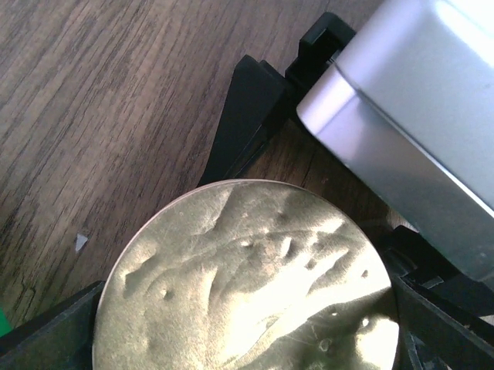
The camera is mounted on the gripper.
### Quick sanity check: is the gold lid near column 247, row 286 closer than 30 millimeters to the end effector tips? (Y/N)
Y

